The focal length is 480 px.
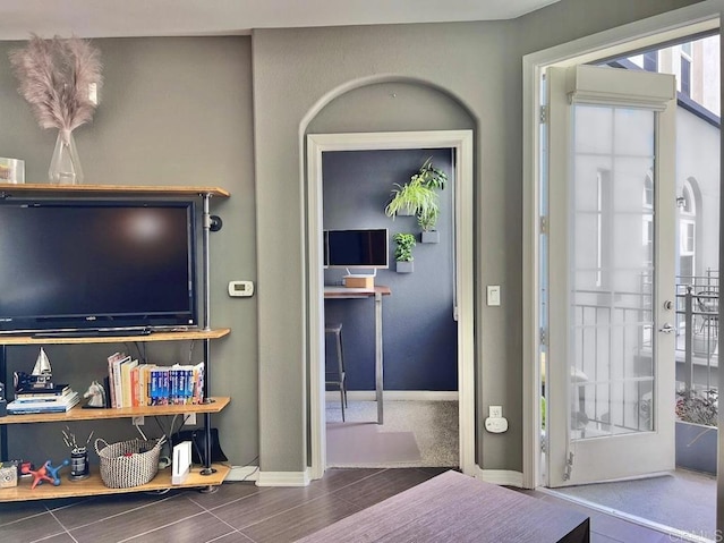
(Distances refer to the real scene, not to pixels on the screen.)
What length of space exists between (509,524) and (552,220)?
1693 mm

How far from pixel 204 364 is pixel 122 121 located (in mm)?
1562

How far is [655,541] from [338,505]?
154 cm

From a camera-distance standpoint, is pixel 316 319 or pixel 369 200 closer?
pixel 316 319

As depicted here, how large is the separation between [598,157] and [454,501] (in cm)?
211

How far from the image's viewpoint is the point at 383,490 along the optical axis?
281 centimetres

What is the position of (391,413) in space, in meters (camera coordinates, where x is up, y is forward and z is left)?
(-1.27, 4.35, -0.26)

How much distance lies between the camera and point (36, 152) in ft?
9.62

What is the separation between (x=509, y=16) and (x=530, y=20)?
0.12m

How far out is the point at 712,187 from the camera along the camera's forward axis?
12.7 feet

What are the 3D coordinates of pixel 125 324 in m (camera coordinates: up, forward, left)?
(-0.30, 2.71, 1.33)

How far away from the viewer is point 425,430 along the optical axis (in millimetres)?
3866

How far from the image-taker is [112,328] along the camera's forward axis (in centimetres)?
269

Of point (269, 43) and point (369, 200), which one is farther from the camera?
point (369, 200)

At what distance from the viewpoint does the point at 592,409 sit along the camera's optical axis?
2.81 m

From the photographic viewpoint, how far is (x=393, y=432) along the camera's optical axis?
151 inches

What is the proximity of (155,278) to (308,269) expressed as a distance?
873 mm

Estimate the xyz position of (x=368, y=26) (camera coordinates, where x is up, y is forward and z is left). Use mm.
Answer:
(1426, 2814, -39)

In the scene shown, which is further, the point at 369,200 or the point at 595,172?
the point at 369,200

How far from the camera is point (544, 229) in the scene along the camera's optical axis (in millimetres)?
2732

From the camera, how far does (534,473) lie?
274 centimetres
